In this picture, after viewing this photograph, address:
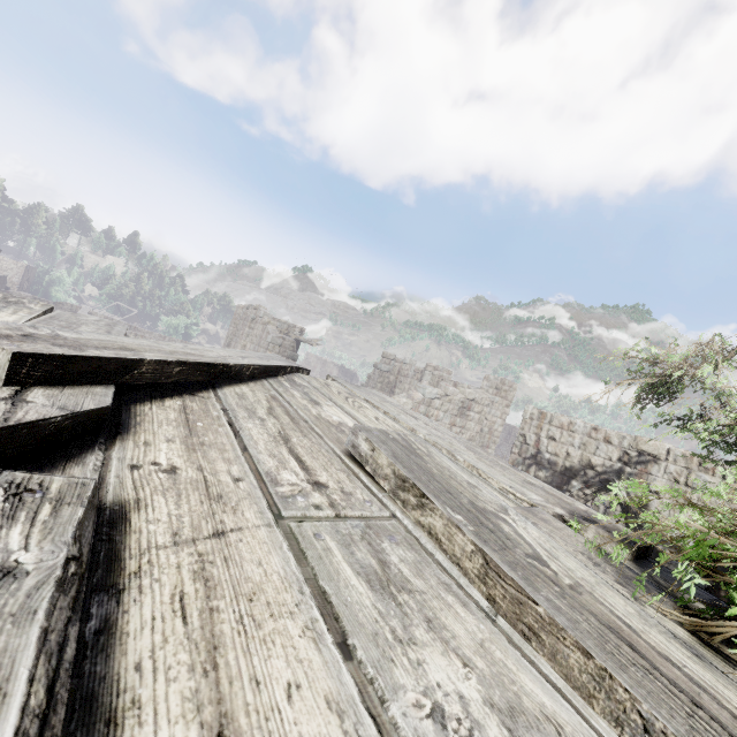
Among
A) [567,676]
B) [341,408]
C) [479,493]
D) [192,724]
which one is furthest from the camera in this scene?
[341,408]

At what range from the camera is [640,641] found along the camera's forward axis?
1186 millimetres

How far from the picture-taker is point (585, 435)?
10.4 metres

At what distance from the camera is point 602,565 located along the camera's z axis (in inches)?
69.7

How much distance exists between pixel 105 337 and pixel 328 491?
5.46 ft

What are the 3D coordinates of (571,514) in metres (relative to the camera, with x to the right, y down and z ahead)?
(1.35, 0.97, 2.44)

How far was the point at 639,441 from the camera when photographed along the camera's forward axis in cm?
935

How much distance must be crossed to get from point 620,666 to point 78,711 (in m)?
1.30

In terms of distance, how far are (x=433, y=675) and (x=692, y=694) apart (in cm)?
75

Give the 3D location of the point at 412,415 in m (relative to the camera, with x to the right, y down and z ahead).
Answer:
(0.49, 0.52, 4.10)

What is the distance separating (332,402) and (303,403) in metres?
0.46

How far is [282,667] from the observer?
0.85 metres

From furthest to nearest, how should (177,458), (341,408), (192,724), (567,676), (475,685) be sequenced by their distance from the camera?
(341,408) > (177,458) > (567,676) > (475,685) > (192,724)

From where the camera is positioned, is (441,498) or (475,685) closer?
(475,685)

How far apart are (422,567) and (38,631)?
3.80ft

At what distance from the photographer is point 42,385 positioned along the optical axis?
148cm

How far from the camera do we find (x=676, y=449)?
8758mm

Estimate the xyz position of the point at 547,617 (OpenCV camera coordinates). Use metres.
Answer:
(0.56, 0.78, 1.16)

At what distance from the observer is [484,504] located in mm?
1811

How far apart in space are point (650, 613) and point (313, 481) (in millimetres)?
1487

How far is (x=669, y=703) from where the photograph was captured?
968 millimetres

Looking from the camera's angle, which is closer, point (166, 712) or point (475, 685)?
point (166, 712)

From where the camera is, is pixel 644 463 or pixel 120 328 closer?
pixel 120 328
